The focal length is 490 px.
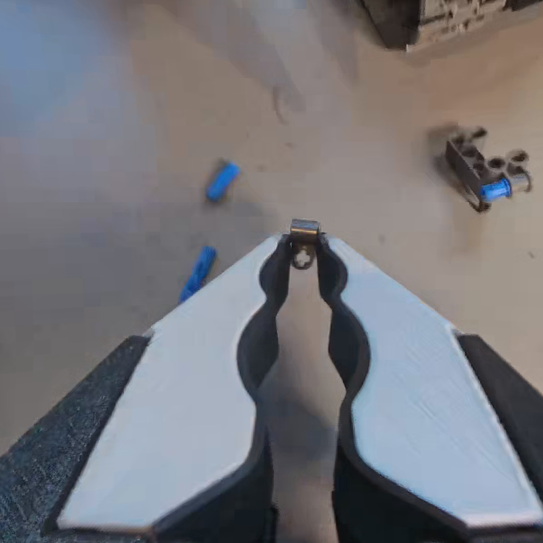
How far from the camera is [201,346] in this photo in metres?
0.093

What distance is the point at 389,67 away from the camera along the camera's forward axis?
0.675ft

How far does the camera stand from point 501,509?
0.061m

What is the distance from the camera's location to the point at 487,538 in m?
0.059

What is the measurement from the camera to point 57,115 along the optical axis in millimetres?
210

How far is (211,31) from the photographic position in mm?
220

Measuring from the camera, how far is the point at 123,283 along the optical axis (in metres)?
0.181
